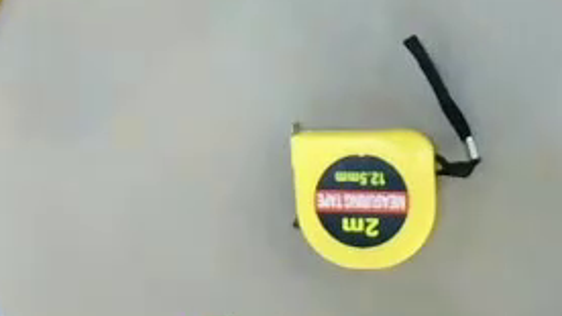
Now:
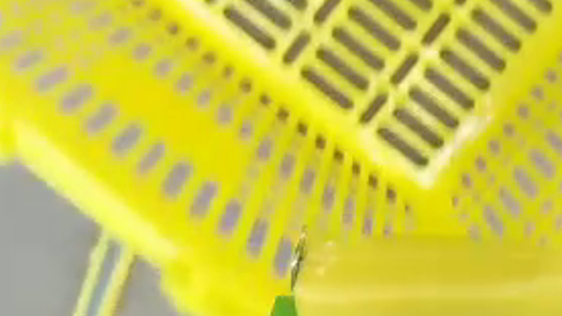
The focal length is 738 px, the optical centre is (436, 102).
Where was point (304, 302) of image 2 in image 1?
moved
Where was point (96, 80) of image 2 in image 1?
out of view
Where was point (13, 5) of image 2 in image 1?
out of view
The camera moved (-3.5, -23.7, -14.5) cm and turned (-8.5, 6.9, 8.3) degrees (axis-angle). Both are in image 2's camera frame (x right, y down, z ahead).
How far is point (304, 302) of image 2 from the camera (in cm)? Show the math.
In image 1: it moved, so can't triangulate
Depth by eye ≈ 12.3 cm
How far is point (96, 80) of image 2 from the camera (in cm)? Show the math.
In image 1: out of view, so can't triangulate
Depth by eye ≈ 26.7 cm
